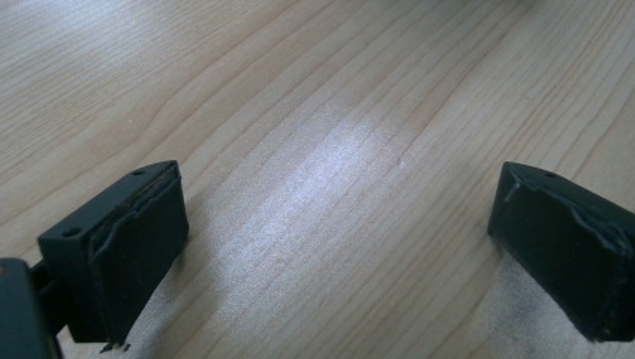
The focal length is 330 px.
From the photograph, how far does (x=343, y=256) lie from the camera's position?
97 millimetres

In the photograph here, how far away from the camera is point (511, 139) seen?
0.373ft

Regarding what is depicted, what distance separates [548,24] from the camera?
0.136 meters

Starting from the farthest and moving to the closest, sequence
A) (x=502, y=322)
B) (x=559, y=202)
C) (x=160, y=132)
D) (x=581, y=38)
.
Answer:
(x=581, y=38), (x=160, y=132), (x=502, y=322), (x=559, y=202)

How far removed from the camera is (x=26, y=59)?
12.3cm

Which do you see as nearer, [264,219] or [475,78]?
[264,219]

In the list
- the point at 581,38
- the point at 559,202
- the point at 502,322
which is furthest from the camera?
the point at 581,38

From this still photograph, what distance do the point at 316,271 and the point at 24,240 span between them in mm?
88

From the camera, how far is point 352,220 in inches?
3.98

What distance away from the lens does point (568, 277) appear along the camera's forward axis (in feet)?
0.217

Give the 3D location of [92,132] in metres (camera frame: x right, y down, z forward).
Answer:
(-0.078, -0.016, 0.111)

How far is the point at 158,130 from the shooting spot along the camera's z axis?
0.112 m

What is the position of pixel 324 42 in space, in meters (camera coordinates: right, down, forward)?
(0.003, -0.055, 0.129)

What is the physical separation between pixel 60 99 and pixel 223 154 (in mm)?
65

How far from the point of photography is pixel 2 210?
0.100 meters

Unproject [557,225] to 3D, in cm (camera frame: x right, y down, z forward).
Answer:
(5.1, 1.0, 6.8)

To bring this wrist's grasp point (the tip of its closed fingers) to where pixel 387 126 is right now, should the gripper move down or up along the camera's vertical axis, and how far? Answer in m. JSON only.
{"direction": "up", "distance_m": 0.021}

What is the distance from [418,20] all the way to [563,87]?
2.43 inches

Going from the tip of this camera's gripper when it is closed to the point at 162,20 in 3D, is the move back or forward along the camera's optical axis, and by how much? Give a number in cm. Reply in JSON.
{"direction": "forward", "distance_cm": 2.0}

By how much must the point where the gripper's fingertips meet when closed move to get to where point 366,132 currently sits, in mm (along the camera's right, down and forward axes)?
(7, -18, 2)

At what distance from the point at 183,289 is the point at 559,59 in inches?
6.32

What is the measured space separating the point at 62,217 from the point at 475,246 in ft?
0.414

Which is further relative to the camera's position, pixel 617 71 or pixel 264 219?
pixel 617 71

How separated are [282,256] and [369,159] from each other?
1.68 inches

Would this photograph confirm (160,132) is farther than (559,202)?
Yes

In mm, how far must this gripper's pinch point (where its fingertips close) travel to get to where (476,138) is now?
49

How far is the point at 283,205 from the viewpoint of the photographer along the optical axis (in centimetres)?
10.2
